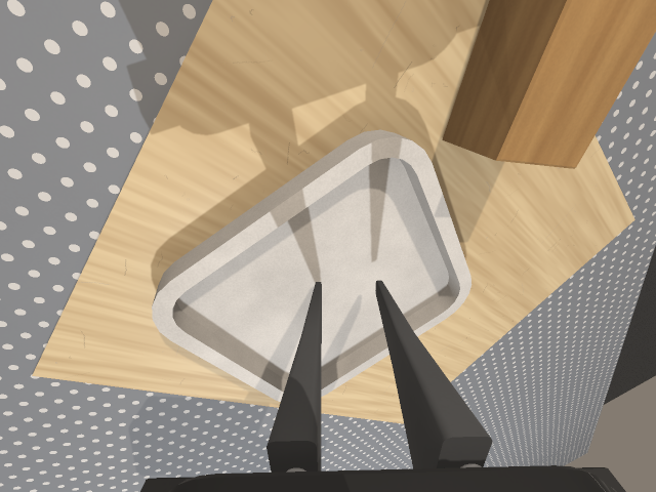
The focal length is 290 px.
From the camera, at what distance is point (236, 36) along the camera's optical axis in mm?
89

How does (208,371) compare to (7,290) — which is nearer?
(7,290)

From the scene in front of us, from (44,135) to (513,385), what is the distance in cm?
38.9

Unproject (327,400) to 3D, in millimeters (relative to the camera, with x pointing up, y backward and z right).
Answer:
(-112, -211, 0)

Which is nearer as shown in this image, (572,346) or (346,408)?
(346,408)

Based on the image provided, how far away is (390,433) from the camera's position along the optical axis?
0.274m

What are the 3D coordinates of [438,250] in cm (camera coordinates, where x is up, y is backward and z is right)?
(-0.2, -15.8, 6.0)

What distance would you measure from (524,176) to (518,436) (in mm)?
414

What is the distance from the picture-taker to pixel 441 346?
21.7 centimetres

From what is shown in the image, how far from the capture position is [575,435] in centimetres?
48.9

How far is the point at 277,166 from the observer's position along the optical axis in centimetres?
11.3

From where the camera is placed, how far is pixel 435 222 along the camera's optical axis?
0.442ft

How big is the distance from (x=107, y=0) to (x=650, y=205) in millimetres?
306

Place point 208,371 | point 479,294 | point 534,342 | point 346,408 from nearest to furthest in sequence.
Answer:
point 208,371, point 479,294, point 346,408, point 534,342

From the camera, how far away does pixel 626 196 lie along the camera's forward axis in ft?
0.611

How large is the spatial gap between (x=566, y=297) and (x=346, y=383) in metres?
0.188

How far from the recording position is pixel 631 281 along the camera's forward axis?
0.251 metres
